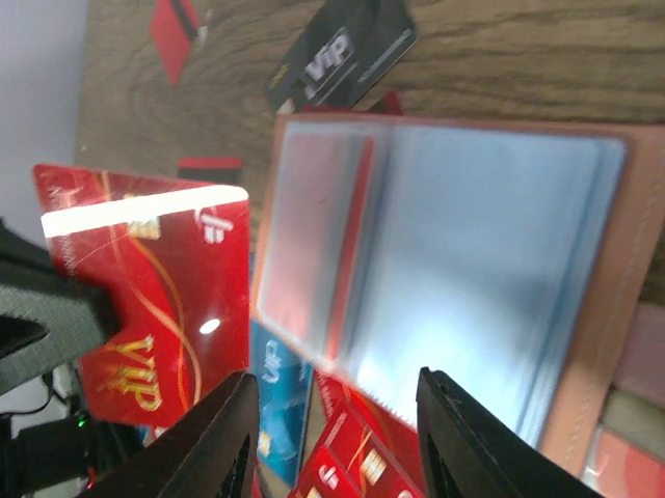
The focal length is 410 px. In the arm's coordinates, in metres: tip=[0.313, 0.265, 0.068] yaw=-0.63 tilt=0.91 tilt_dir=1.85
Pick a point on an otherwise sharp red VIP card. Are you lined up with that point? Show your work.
Otherwise sharp red VIP card: at (164, 243)
Spot straight below the gripper: (438, 367)
Offset right in the picture ≈ -0.031 m
Offset up in the picture ≈ 0.036 m
Picture right, in the arm's axes = (cos(yaw), sin(yaw)) = (cos(-0.63), sin(-0.63)) = (0.808, -0.589)
Picture up, in the arm's axes = (-sin(yaw), cos(yaw)) = (0.589, 0.808)
Move = offset right × picture right + offset up × picture up = -0.031 × (0.808, -0.589) + 0.036 × (0.589, 0.808) = (-0.004, 0.047) m
Goal = tip + move = (0.313, 0.265) + (-0.004, 0.047) = (0.309, 0.312) m
Distance to move = √((-0.004)² + 0.047²) = 0.047 m
Lined up (within 0.02 m)? 0.047 ≥ 0.02, so no
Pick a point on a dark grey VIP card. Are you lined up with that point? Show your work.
Dark grey VIP card: at (351, 42)
Spot straight below the gripper: (438, 367)
Offset right in the picture ≈ -0.043 m
Offset up in the picture ≈ 0.127 m
Picture right, in the arm's axes = (cos(yaw), sin(yaw)) = (cos(-0.63), sin(-0.63)) = (0.808, -0.589)
Picture up, in the arm's axes = (-sin(yaw), cos(yaw)) = (0.589, 0.808)
Move = offset right × picture right + offset up × picture up = -0.043 × (0.808, -0.589) + 0.127 × (0.589, 0.808) = (0.040, 0.128) m
Goal = tip + move = (0.313, 0.265) + (0.040, 0.128) = (0.353, 0.393) m
Distance to move = √(0.040² + 0.128²) = 0.134 m
Lined up (within 0.02 m)? 0.134 ≥ 0.02, so no
